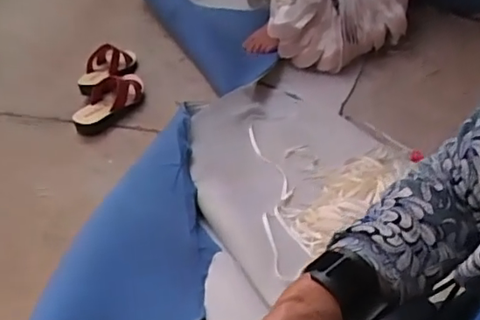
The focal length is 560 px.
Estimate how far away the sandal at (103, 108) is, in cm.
132.8
